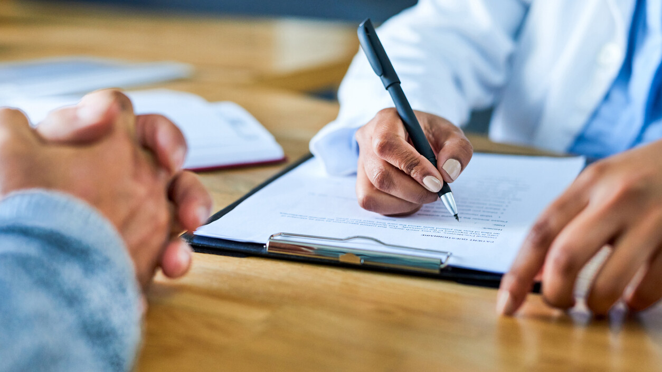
I need the length of the metal clipboard clip at (x=359, y=252). A rough figure will do. That's around 11 cm.
If you measured straight from the white paper form at (x=431, y=228) to the metal clipboard clip at (x=359, y=252) with a ruler, what would you get? A rough figure will do. Straight line: 6 cm.
Camera distance of the clipboard at (x=339, y=251)? A rough figure will do. I'd say 48 cm.
